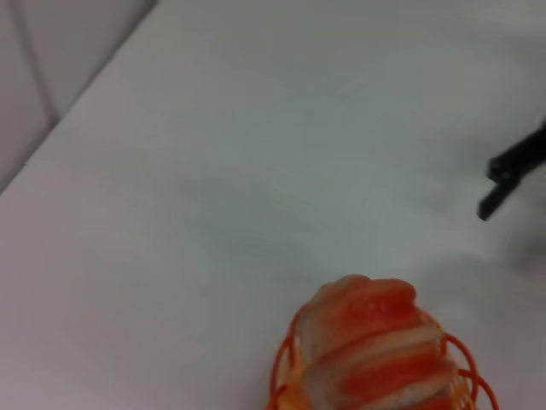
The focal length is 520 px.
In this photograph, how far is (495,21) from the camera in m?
0.516

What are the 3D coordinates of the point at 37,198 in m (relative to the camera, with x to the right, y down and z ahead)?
(-0.169, -0.006, 0.386)

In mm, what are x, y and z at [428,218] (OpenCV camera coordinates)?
(118, 8, 381)

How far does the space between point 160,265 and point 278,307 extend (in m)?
0.086

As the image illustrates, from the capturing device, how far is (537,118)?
44.0 centimetres

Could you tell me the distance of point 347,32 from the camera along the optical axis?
50.4 centimetres

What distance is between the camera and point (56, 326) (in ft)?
1.087

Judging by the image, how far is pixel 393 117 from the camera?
0.440m

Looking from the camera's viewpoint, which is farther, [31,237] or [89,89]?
[89,89]

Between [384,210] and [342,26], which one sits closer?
[384,210]

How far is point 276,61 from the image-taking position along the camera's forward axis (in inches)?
18.87

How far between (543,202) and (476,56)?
16.7 cm

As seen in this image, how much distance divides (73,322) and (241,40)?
29.9 cm

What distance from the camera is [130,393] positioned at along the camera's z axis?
0.309 metres

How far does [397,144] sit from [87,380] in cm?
28.4

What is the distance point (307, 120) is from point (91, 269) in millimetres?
208

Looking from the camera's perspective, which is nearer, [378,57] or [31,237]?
[31,237]

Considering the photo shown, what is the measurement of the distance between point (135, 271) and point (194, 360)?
0.076 meters

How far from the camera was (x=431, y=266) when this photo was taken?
0.358m

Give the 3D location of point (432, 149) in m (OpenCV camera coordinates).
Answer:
(0.132, -0.046, 0.419)

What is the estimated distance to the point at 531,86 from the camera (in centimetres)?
46.3
